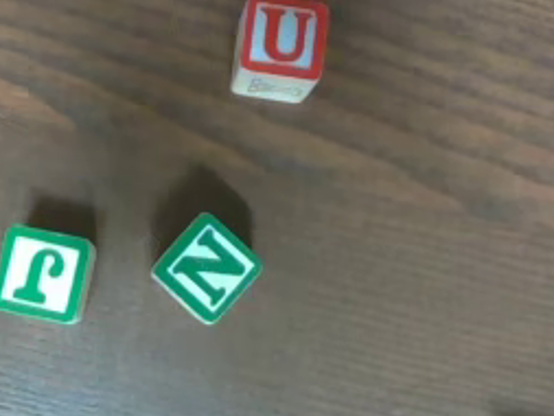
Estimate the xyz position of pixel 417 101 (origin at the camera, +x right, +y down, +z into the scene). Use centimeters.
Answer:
(5.6, -4.3, 30.3)

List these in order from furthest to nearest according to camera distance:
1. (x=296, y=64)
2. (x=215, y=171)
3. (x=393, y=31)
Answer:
(x=393, y=31)
(x=215, y=171)
(x=296, y=64)

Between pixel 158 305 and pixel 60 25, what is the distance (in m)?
0.120

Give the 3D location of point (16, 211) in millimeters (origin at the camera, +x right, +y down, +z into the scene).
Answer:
(-102, 1, 268)

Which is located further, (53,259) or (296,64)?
(296,64)

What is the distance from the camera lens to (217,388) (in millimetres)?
274

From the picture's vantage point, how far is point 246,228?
284 mm

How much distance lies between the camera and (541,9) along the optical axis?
319 millimetres

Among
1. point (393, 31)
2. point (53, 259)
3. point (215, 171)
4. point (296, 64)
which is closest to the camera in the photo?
point (53, 259)

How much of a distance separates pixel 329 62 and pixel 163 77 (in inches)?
2.70

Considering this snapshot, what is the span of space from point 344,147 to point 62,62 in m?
0.119

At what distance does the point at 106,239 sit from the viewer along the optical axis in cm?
27.3

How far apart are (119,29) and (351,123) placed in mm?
102

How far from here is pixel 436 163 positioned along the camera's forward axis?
30.1 centimetres

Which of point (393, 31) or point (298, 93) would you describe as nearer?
point (298, 93)

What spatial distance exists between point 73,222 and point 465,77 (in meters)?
0.171

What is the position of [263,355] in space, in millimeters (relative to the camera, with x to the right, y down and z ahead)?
(-6, 58, 279)

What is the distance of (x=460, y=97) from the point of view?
30.7 cm

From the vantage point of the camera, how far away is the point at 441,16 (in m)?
0.310

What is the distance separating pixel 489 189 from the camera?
0.304 metres

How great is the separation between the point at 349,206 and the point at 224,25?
0.090 meters

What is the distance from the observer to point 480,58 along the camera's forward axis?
0.311 meters

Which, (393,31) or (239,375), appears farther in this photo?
(393,31)
